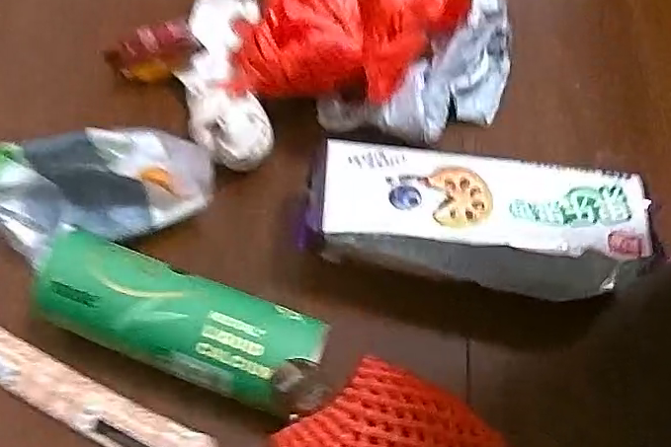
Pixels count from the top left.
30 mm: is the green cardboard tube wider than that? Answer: yes
